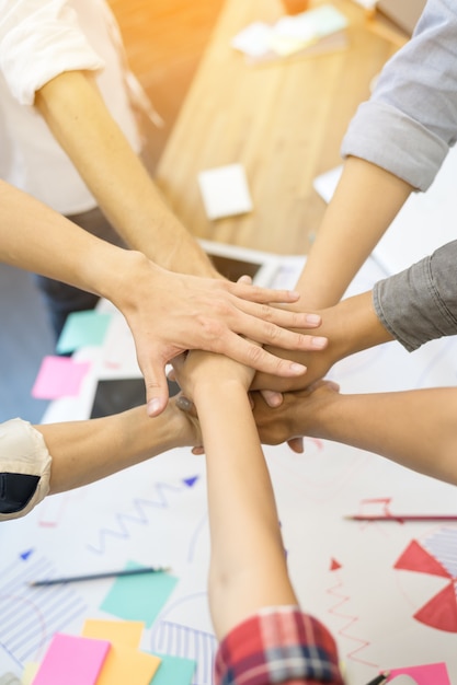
Input: How wide is the pink sticky note at 59,378, for grasping purposes? Use feet.
Output: Roughly 0.2 ft.
Input: From where this photo was taken, how far away is the pink sticky note at 59,378? Use feet.
Output: Roughly 5.0 ft.
Input: Which is farther out, the yellow sticky note at 114,630 or the red plaid shirt sleeve at 277,651?
Output: The yellow sticky note.
